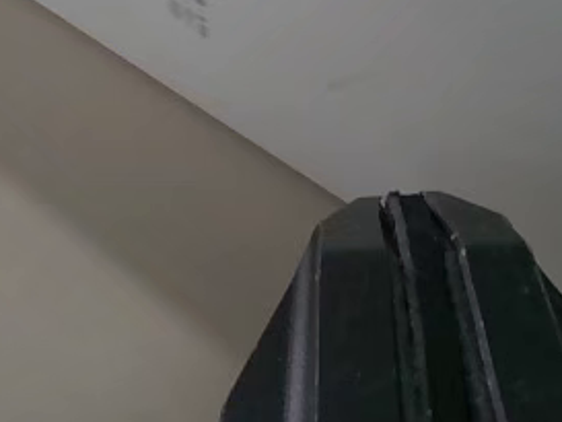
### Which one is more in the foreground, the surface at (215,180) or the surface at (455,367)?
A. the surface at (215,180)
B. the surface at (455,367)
B

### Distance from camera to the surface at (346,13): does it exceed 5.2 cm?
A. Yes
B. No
A

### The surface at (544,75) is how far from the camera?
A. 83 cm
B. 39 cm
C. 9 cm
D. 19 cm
C

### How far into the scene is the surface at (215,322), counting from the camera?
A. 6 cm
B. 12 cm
B

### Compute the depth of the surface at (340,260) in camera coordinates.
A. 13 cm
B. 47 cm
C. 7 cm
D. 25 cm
C

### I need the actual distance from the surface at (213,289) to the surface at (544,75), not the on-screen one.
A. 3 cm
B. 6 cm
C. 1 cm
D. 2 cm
B

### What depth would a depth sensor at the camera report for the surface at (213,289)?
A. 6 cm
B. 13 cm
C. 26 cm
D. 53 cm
B

